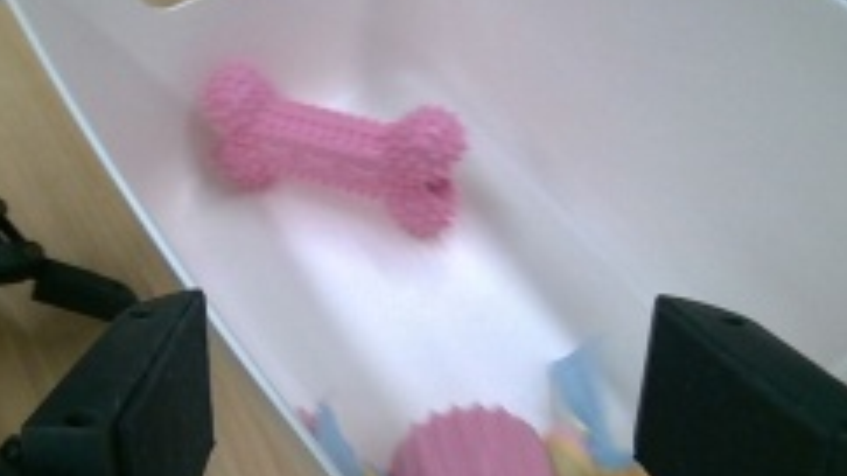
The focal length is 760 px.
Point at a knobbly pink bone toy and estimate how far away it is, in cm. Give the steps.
Pixel: (295, 138)
Endpoints: (211, 124), (450, 176)
Size in the image = √((450 - 211)² + (176 - 124)²) = 245 px
Real size ≈ 10.6 cm
Depth = focal length × real size / size in the image = 760 × 10.6 / 245 = 32.9 cm
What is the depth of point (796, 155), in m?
0.231
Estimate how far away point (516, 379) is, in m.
0.305
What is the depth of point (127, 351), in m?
0.083
